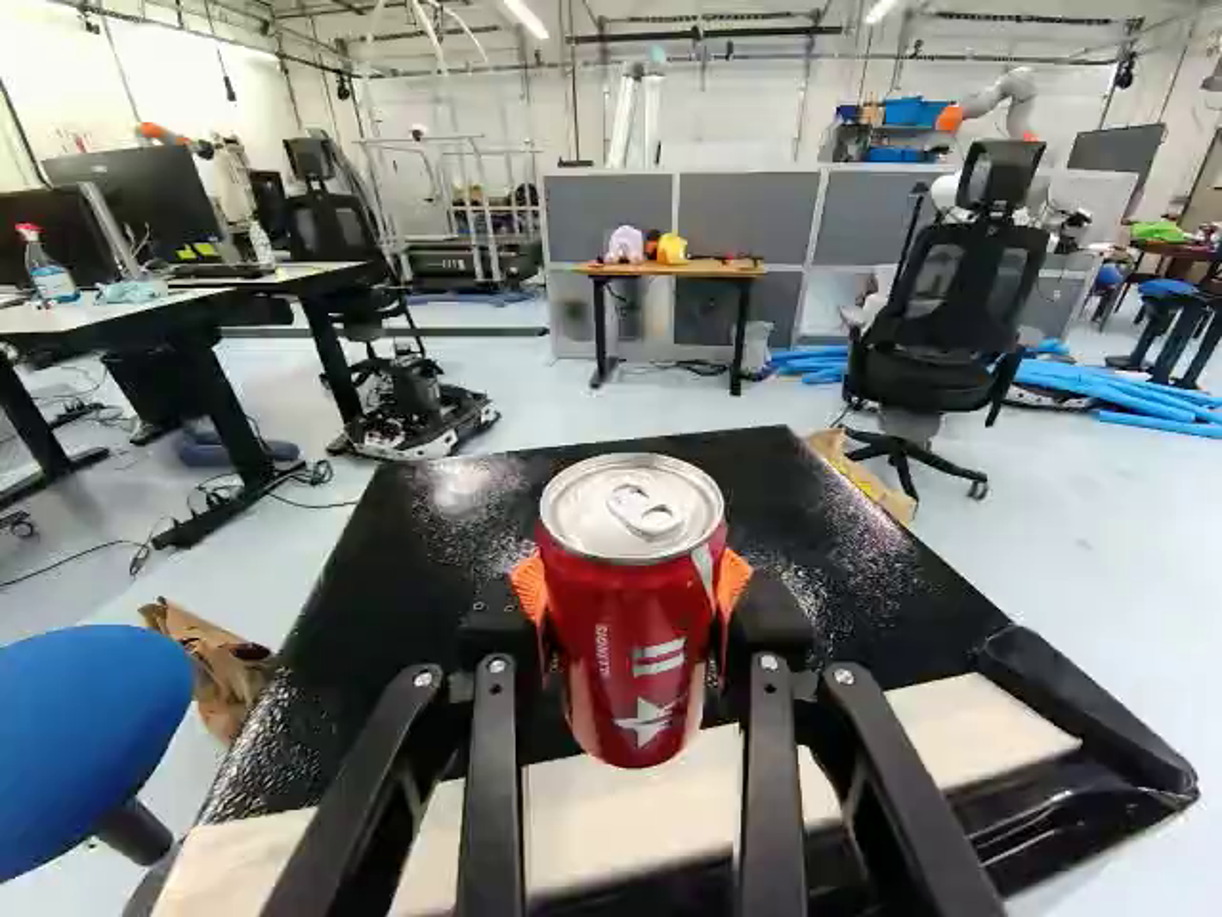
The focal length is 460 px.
What's the depth of the pale strip at <953, 732> in this frame? Round it.
24 centimetres
What's the depth of the red can at <634, 660> in this frame? Round it.
14 centimetres
What's the depth of the black fridge at <449, 547> in this frame? Round it.
36 centimetres
For a two-finger grasp, how wide is the red can at <634, 660>? Round it.
5 centimetres
Quick question, how long is the red can at <634, 660>? Round it.
11 centimetres
Taking depth into account, what's the distance between the black fridge at <449, 547> and the red can at <634, 660>? Round it.
26 centimetres
